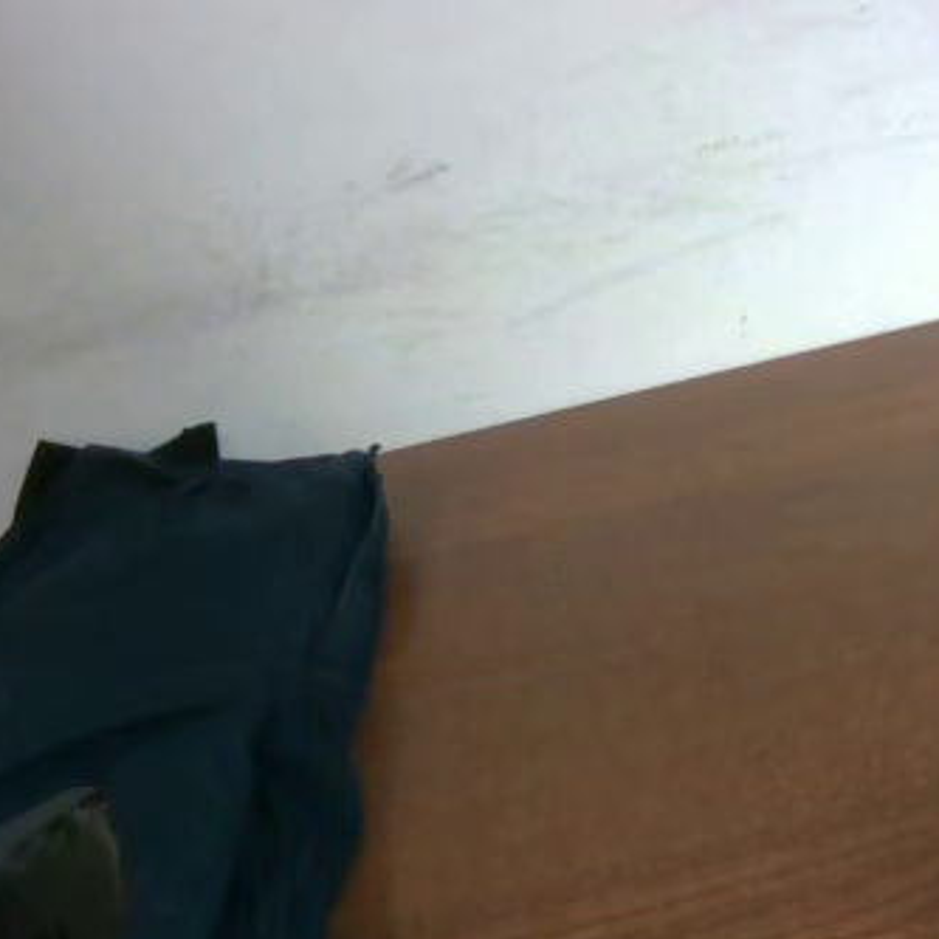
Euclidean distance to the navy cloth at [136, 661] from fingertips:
0.323 meters.
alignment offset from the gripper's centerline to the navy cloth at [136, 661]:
Left: 0.174 meters; down: 0.144 meters.
